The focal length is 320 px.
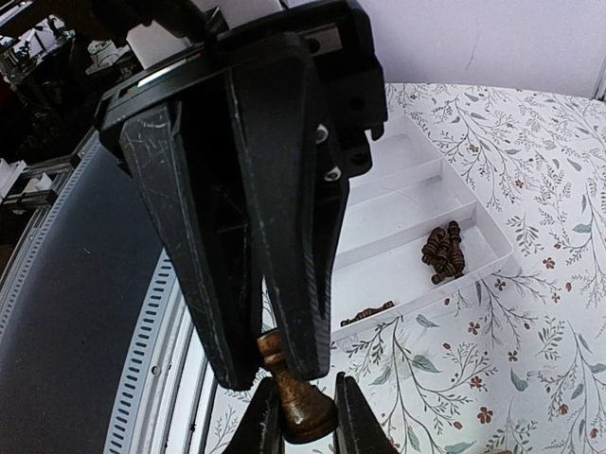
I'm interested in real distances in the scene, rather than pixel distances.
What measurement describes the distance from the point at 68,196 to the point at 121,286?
33.2cm

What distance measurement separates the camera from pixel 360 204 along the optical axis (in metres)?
0.411

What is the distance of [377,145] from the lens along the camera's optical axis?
47.1cm

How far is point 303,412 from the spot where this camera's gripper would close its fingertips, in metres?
0.022

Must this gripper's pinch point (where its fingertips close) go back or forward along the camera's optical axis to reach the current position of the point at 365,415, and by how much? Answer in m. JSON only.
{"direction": "back", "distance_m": 0.025}

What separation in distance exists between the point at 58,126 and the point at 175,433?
11.502 feet

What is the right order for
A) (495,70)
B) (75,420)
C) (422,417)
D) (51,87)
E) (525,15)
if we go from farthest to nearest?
(51,87) > (495,70) > (525,15) > (75,420) > (422,417)

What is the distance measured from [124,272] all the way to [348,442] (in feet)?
1.471

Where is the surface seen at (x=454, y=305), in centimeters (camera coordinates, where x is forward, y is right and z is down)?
(31.5, 16.2, 8.7)

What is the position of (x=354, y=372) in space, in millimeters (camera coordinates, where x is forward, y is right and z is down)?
(296, 50, 147)

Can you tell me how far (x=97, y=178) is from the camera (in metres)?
0.575

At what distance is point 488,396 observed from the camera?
25.1 centimetres

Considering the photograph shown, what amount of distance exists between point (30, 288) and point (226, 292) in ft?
2.010

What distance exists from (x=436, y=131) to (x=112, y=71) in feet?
3.906

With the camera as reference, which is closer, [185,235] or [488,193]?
[185,235]

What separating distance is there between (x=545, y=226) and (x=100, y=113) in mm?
461

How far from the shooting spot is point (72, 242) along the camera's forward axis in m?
0.477

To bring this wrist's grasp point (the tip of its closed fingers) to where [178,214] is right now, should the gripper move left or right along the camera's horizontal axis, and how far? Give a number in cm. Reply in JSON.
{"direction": "left", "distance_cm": 3.1}

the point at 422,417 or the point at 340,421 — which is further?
the point at 422,417

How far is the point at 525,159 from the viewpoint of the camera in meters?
0.409

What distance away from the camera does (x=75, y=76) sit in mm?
2536

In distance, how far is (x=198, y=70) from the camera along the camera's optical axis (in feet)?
0.256

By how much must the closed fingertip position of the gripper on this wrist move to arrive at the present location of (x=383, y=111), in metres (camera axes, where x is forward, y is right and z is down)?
(0.025, 0.029, -0.097)

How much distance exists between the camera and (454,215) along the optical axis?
35.5cm

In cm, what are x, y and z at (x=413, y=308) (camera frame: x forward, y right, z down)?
(31.5, 11.3, 8.8)

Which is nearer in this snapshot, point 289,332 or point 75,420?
point 289,332

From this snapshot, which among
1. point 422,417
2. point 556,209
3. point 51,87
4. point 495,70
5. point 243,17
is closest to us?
point 243,17
